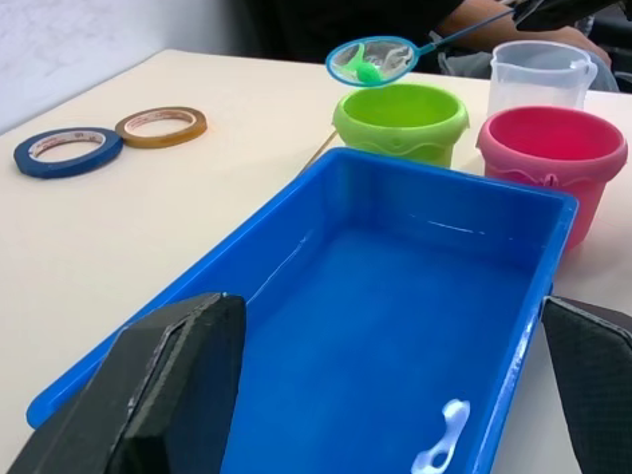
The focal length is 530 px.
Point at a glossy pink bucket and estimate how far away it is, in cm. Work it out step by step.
Position in the image: (565, 149)
Endpoints: (506, 111), (600, 196)
Apparent size = sqrt((600 - 506)^2 + (196 - 111)^2) = 127 px
Physical size: about 9.6 cm
Distance from the camera = focal length * physical size / apparent size = 530 * 9.6 / 127 = 40.1 cm
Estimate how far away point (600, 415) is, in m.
0.076
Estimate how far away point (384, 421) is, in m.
0.268
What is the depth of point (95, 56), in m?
0.716
